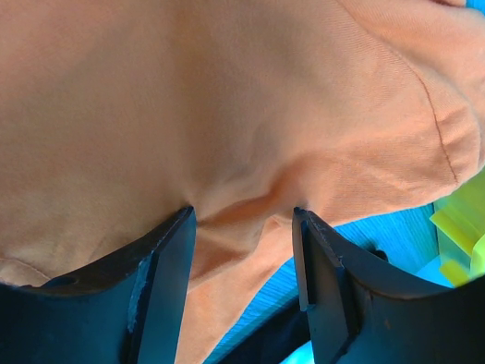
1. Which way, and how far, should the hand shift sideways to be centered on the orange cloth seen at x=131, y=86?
left by 3.1 centimetres
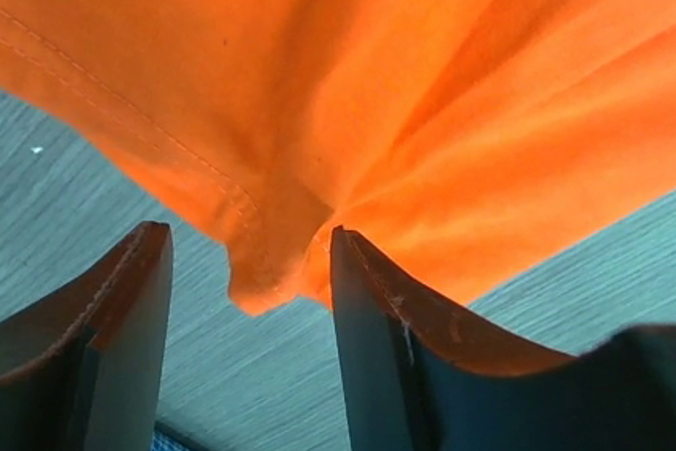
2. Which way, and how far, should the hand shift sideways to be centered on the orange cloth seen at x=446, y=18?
right by 4.5 centimetres
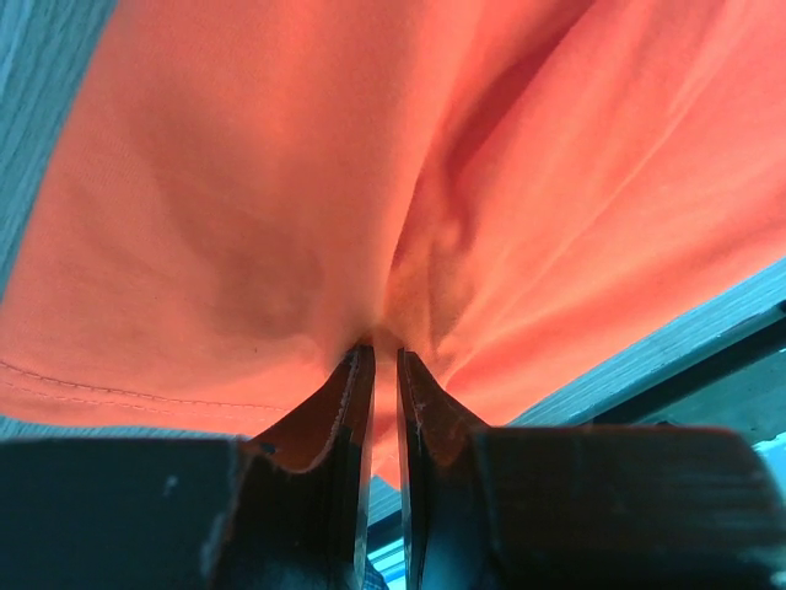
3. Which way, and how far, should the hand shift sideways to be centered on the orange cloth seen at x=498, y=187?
right by 2.7 centimetres
